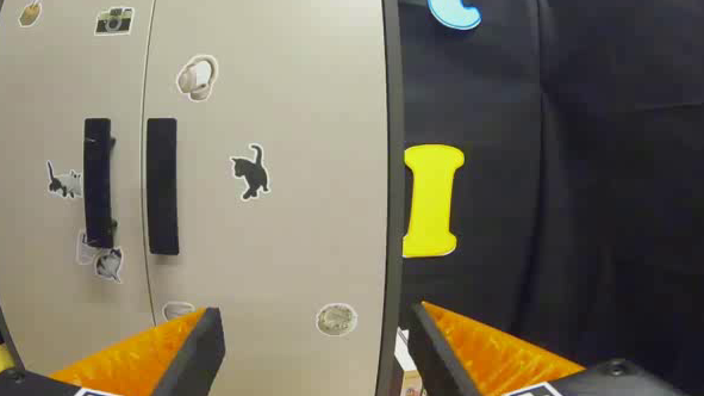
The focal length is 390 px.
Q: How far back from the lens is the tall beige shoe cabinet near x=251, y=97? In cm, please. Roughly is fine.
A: 36 cm
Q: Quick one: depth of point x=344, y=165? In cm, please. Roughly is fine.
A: 38 cm
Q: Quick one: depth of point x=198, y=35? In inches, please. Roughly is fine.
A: 14 in
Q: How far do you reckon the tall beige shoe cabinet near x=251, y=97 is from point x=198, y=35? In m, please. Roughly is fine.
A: 0.10 m
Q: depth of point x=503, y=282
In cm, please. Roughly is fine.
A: 91 cm
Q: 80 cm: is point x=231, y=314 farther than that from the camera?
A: No
